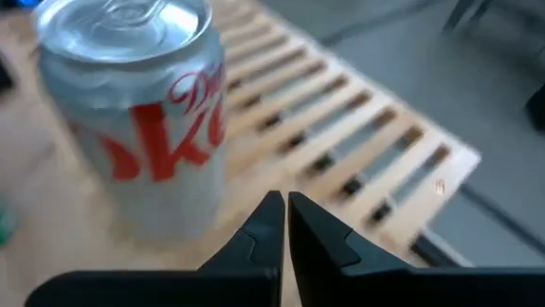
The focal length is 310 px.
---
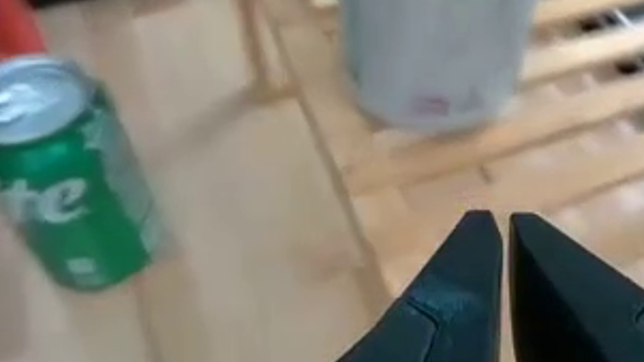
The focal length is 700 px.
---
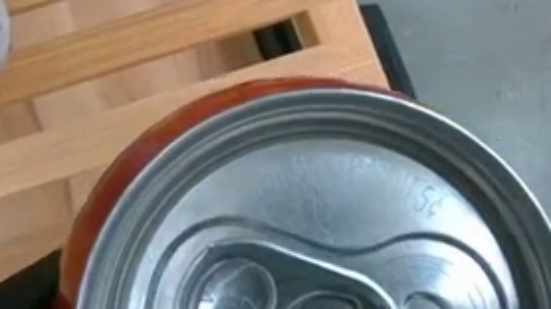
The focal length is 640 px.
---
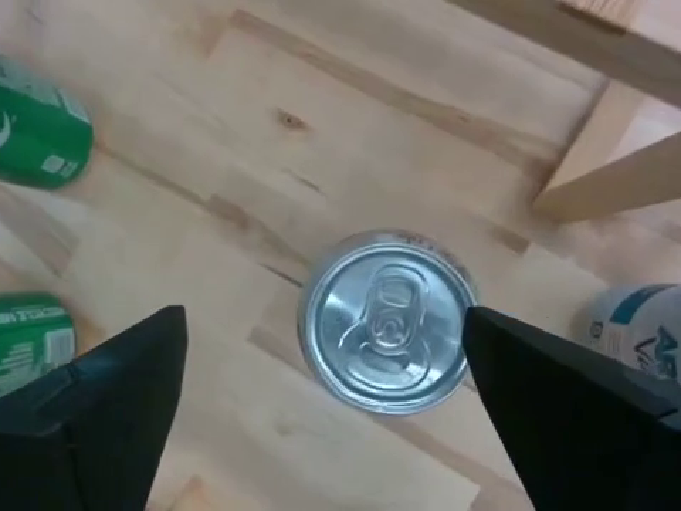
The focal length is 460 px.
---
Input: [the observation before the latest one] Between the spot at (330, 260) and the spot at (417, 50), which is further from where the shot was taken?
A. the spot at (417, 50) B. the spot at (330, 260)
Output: A.
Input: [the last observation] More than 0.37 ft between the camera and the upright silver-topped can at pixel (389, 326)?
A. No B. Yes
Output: B.
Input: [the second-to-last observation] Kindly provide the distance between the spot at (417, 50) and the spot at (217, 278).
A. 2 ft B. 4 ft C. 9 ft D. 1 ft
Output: B.
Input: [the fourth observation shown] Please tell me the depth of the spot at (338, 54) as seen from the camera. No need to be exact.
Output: 1 ft
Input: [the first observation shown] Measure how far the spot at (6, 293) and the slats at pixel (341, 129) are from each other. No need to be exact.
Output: 1 ft
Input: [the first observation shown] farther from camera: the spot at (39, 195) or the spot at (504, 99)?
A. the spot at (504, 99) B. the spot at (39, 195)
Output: A.
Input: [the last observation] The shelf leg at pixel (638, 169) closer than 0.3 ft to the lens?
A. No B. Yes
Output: A.
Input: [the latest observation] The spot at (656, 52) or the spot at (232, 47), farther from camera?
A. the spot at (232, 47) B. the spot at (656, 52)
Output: A.
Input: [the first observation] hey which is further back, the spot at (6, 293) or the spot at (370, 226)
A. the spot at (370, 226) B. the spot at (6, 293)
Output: B.
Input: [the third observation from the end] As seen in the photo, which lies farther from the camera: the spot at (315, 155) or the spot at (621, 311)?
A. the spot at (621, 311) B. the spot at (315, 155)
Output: B.
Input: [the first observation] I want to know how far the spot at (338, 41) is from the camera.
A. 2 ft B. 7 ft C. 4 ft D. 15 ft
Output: B.
